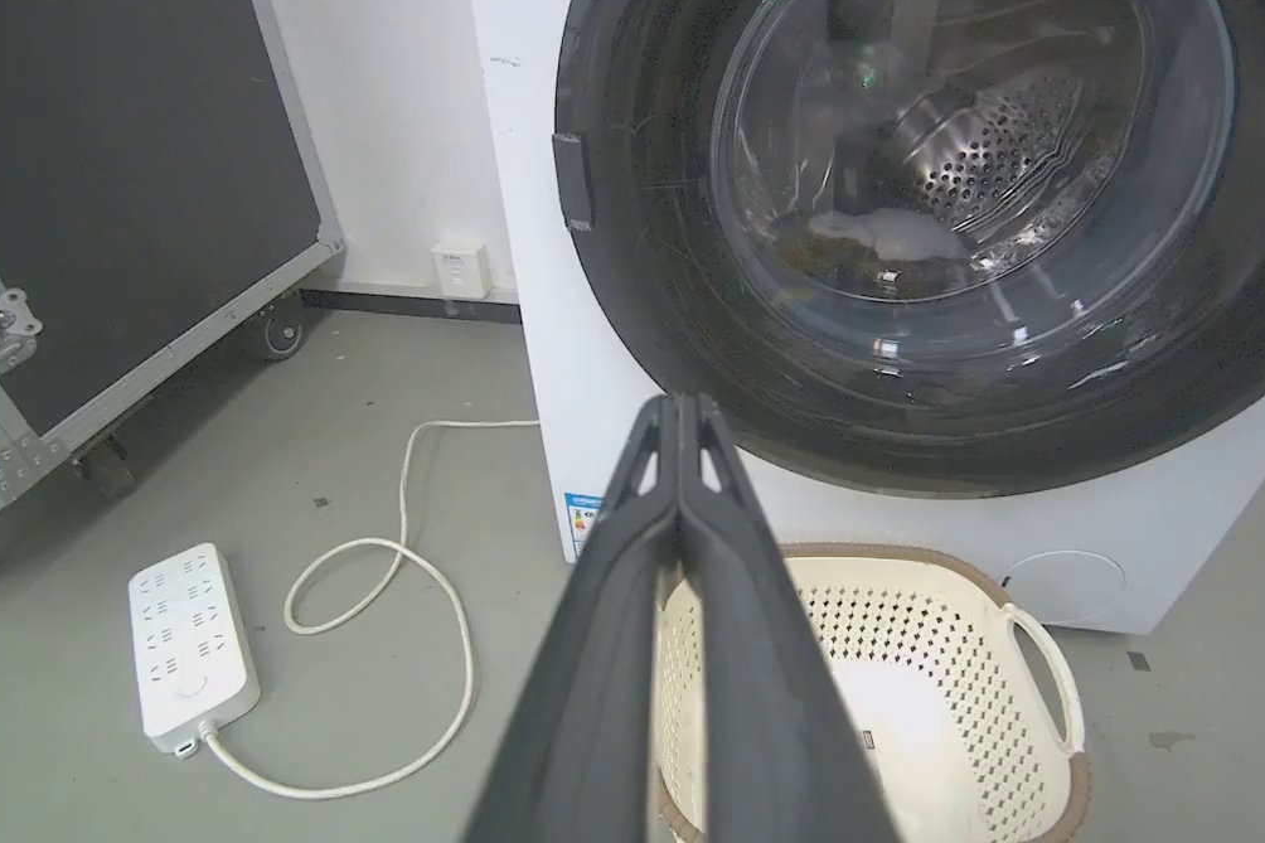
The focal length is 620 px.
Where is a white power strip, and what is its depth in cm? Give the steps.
Location: (190, 645)
Opposite edges: (135, 665), (246, 637)
Apparent span = √((246 - 135)² + (665 - 637)²) = 114 px
Real span ≈ 11.1 cm
Distance from the camera = focal length · real span / apparent span = 620 · 11.1 / 114 = 60.4 cm
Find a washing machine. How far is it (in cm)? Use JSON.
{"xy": [974, 198], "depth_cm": 43.3}
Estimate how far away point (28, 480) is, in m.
0.653
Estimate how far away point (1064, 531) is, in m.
0.541
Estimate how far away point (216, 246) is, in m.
0.896
